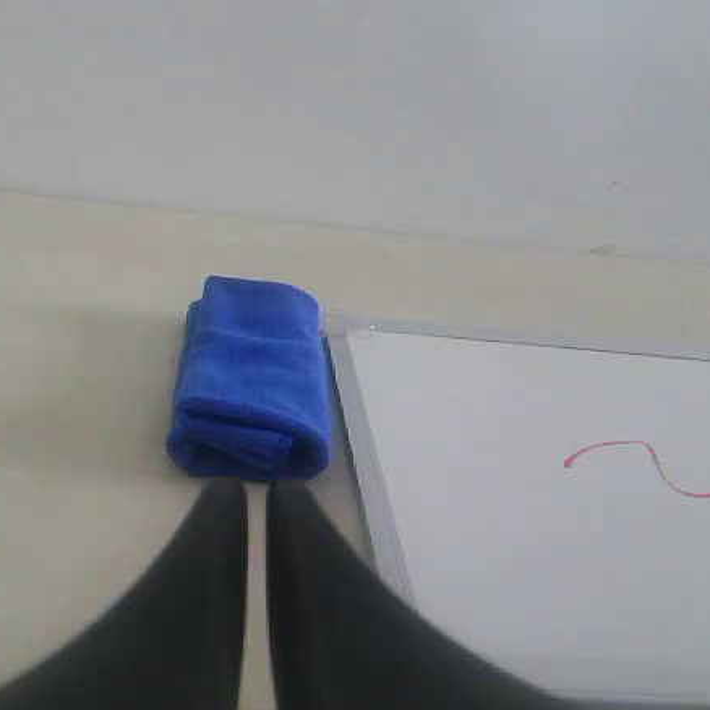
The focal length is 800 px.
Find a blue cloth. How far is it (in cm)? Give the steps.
Pixel: (250, 397)
Endpoints: (176, 373), (329, 390)
Apparent size = √((329 - 176)² + (390 - 373)²) = 154 px
Physical size ≈ 8.3 cm
Distance = focal length · physical size / apparent size = 800 · 8.3 / 154 = 43.1 cm
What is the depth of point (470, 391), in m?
0.503
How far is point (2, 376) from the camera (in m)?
0.447
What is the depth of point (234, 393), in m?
0.396
